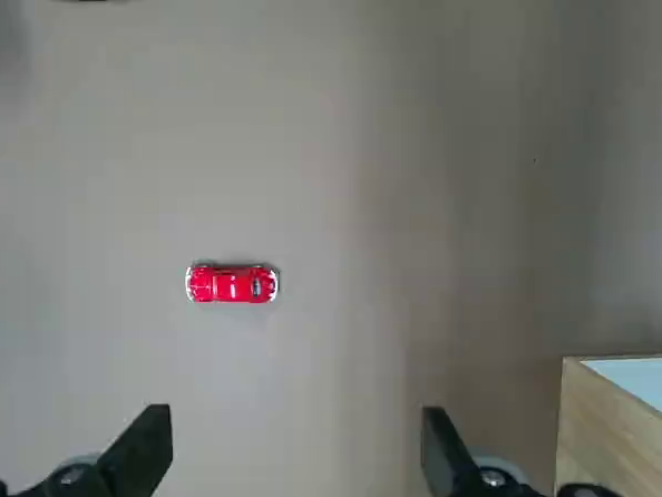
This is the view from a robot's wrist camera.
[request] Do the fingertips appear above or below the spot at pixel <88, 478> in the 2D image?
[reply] Above.
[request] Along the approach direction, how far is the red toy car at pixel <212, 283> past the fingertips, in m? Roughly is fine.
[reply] 0.39 m.
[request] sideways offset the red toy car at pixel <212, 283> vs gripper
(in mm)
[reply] Left 136 mm.
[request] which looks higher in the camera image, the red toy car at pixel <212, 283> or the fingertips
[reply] The red toy car at pixel <212, 283>.
